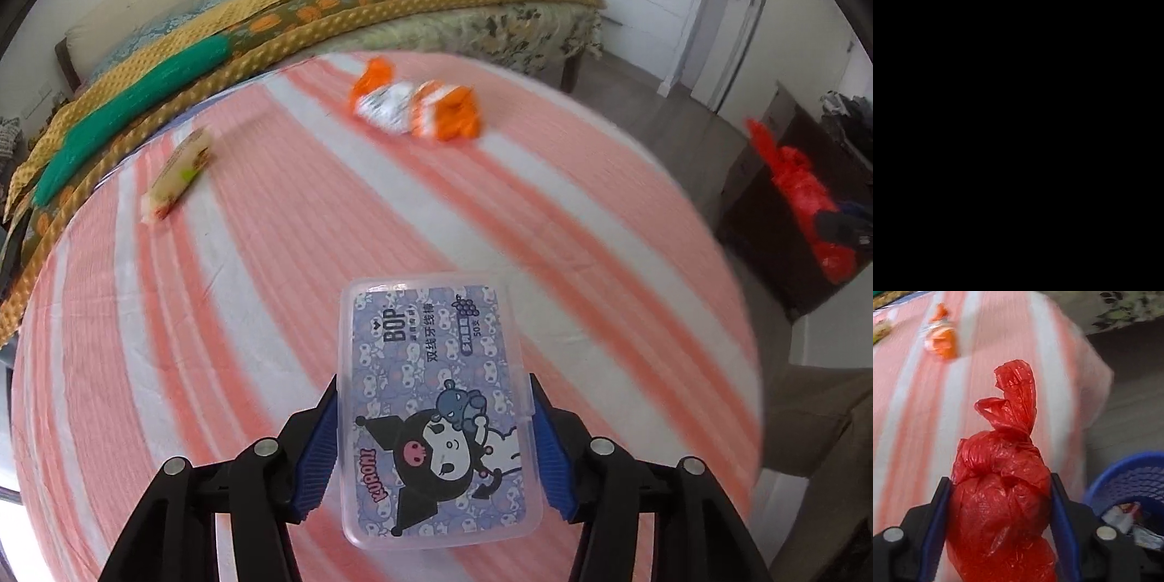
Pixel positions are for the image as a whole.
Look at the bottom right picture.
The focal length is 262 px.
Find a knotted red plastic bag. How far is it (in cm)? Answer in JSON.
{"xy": [1002, 516], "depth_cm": 10.1}
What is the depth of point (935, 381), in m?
0.318
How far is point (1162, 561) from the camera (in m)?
0.065
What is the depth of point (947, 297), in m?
0.469
